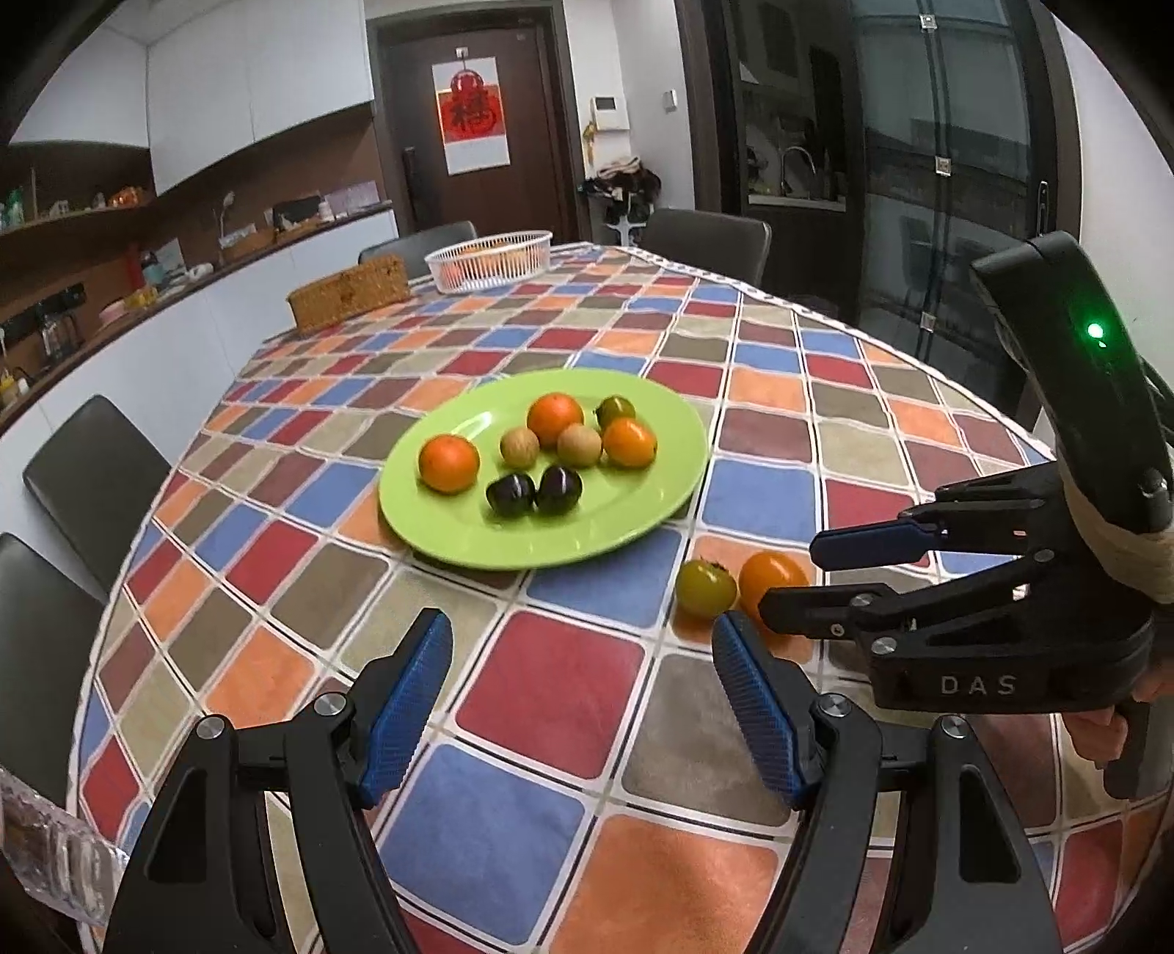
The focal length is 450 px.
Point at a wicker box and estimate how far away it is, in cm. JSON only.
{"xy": [376, 282], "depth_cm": 77.0}
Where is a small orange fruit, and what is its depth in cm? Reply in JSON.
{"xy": [450, 461], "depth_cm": 27.2}
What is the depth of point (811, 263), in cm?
199.2
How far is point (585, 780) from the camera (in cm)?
15.1
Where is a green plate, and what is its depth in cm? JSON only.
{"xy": [621, 505], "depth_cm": 25.2}
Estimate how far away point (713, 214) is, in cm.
69.0
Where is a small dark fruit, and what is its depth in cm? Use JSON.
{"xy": [560, 488], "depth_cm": 25.3}
